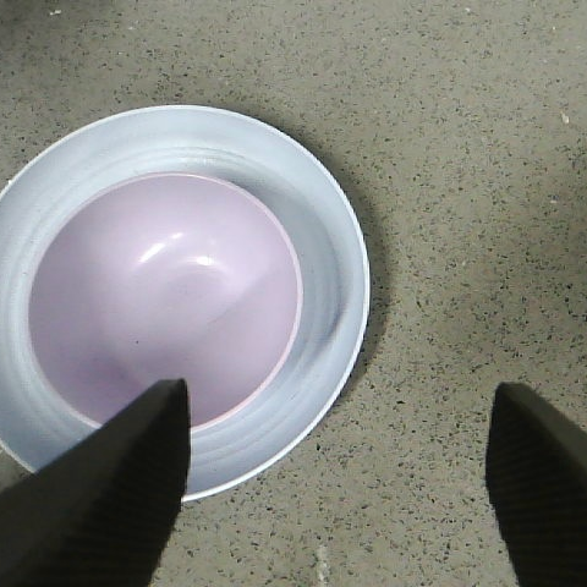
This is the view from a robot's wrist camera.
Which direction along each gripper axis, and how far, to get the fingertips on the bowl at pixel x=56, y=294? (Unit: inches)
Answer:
Left 5.7 in, down 2.0 in, forward 7.4 in
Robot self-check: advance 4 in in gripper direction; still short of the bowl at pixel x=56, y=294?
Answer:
Yes
